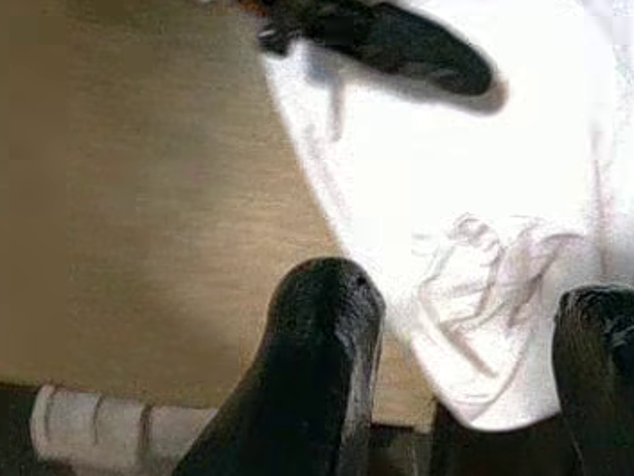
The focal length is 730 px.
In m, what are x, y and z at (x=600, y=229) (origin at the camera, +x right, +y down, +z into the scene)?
(0.132, -0.004, 0.321)

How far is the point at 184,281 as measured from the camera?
40.8cm

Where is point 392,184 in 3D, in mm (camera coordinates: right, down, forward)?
(35, -25, 326)

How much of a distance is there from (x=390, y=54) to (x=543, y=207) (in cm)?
10.7

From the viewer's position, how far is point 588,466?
3.31 inches

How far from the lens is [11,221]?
41.1 centimetres

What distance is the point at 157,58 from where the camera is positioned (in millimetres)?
331

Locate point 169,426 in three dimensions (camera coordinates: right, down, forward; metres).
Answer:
(-0.094, 0.122, 0.484)

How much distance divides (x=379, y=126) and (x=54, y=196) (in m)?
0.181

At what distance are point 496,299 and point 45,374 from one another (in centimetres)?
30.0

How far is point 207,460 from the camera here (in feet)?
0.214

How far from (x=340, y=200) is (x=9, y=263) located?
8.20 inches

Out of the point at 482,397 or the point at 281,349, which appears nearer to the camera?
the point at 281,349

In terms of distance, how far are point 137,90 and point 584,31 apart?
0.202 meters

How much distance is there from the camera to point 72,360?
471mm

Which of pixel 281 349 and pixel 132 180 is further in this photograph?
pixel 132 180

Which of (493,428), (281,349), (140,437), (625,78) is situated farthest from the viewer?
(140,437)

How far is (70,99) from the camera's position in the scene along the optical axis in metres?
0.353

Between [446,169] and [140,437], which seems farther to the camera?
[140,437]

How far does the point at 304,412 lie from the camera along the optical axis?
2.64 inches

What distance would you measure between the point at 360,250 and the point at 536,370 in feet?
0.365

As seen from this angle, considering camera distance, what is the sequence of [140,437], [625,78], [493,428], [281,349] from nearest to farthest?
[281,349] → [625,78] → [493,428] → [140,437]

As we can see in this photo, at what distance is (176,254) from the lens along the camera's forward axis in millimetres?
396
